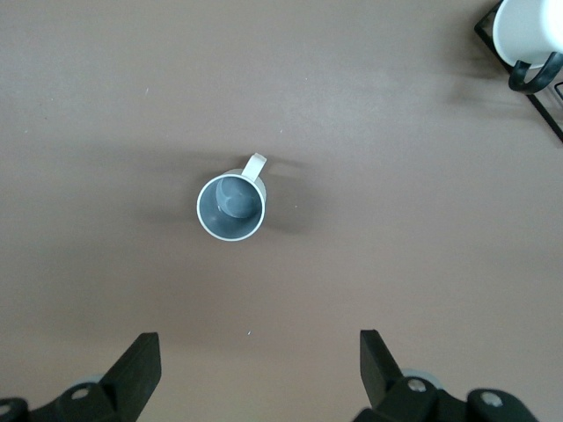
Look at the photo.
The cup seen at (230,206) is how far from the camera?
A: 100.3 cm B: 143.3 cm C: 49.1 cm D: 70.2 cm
C
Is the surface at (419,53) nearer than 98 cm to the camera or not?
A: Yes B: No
A
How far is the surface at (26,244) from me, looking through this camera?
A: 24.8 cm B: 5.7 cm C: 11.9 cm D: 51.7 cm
D
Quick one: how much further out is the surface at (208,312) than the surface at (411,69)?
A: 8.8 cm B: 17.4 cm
A
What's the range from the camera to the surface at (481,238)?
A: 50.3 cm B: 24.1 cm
A
